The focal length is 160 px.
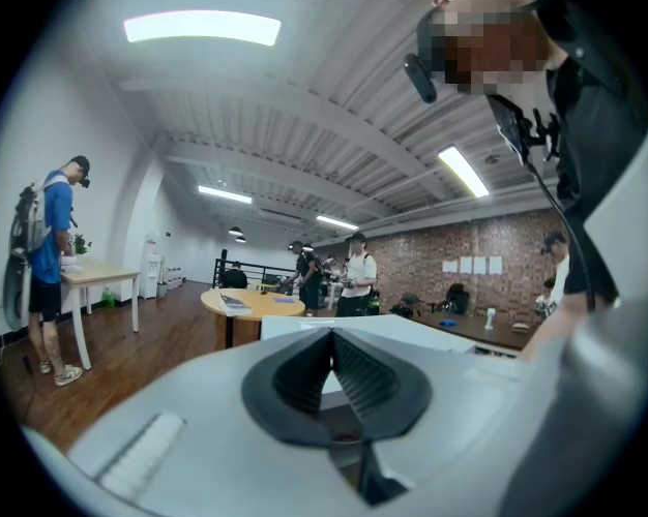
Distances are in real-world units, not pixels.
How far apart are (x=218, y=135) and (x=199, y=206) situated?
2867 millimetres

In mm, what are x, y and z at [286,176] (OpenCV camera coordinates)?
(-685, -1479, 2559)

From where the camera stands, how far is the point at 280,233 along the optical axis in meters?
4.794

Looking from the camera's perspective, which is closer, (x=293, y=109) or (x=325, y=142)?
(x=293, y=109)

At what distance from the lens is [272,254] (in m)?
4.749

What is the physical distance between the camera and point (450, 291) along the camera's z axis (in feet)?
7.480

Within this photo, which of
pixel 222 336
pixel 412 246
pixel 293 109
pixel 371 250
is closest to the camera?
pixel 293 109

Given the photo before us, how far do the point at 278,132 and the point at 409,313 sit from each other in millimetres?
3953

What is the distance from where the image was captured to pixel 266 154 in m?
2.257

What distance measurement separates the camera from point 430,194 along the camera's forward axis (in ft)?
8.894

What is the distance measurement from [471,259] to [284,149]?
3667 mm

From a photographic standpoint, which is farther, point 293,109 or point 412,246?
point 412,246

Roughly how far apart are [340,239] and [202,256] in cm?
440.2

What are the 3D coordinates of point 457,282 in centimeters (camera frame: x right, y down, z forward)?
(240.6, 46.4, 230.0)

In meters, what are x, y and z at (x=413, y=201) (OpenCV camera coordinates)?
(2.046, -1.306, 3.130)

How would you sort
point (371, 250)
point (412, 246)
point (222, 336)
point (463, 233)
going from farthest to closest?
point (371, 250) → point (412, 246) → point (463, 233) → point (222, 336)

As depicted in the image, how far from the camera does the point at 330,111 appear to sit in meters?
1.233

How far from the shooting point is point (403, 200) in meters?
3.199

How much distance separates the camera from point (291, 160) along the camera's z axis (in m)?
2.398

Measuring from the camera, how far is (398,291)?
3.509 metres

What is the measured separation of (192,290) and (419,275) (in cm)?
566.6

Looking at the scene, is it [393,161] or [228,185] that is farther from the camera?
[228,185]

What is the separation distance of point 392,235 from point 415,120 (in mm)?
2945
